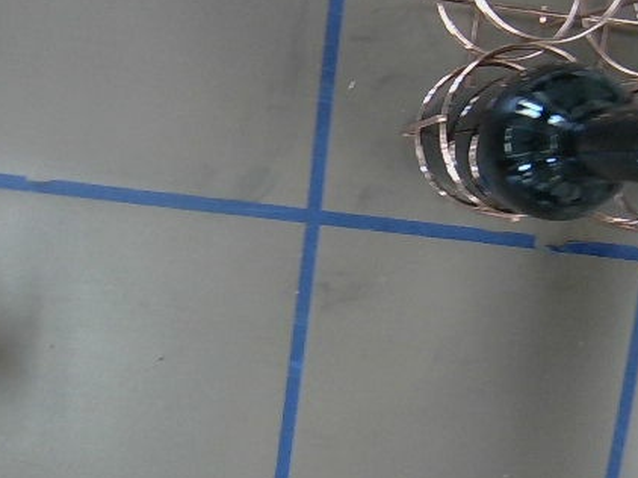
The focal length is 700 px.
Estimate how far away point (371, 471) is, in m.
0.50
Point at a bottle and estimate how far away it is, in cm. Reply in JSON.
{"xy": [548, 139], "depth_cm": 29.5}
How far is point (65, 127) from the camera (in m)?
0.46
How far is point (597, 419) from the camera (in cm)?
49.9
